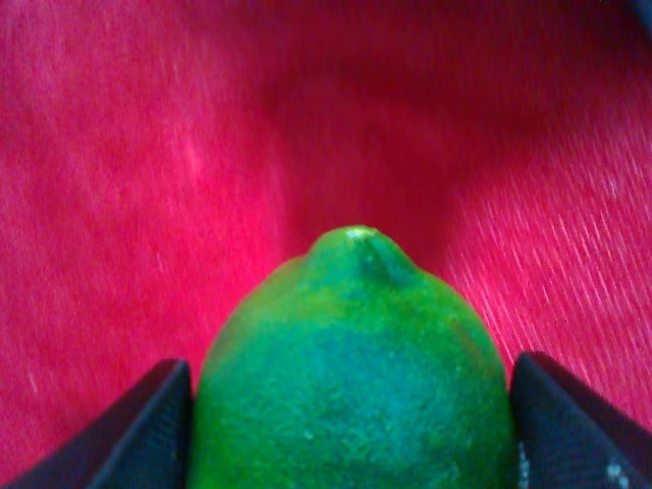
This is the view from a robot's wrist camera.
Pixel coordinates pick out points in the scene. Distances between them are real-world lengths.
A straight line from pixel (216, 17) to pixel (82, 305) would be 11.5 centimeters long.
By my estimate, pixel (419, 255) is 19.1 centimeters from the camera.
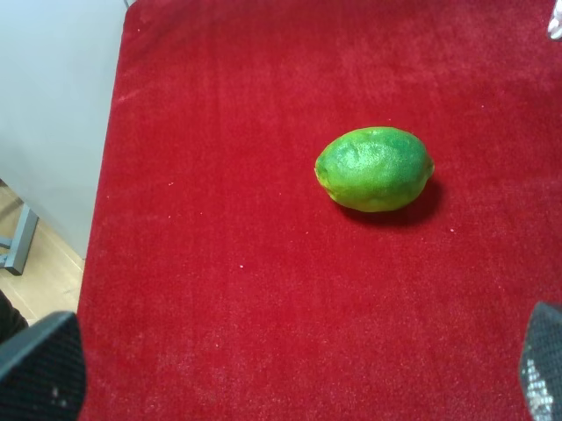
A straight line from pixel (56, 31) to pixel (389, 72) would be 39.6 centimeters long.
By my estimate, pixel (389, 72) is 52.9 centimeters from the camera.
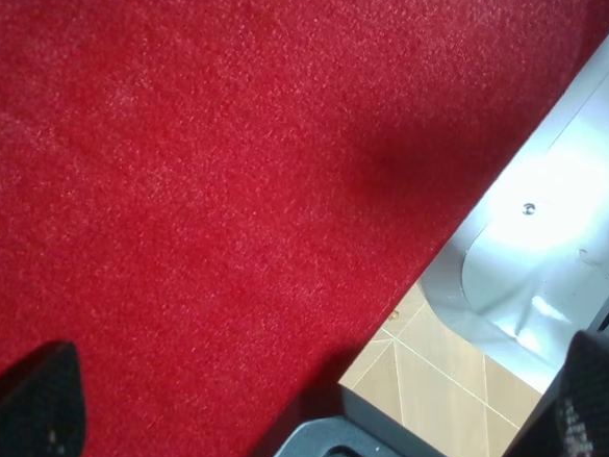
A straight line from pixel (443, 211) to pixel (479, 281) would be 24.0 centimeters long.
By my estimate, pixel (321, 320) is 30.3 centimeters from the camera.
